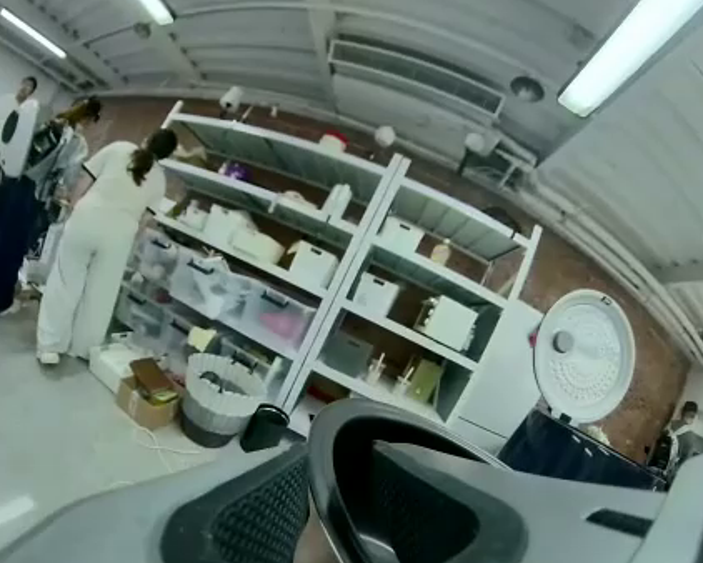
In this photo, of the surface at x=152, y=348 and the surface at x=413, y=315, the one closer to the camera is the surface at x=152, y=348.
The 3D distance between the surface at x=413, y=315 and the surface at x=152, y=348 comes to 200 cm.
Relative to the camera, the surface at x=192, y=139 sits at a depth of 202 cm.
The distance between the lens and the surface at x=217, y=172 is 191 cm.
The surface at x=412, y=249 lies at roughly 152 cm from the camera.
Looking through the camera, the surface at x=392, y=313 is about 205 cm away.
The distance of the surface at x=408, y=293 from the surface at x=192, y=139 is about 245 cm.
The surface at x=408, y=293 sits 206 cm from the camera.
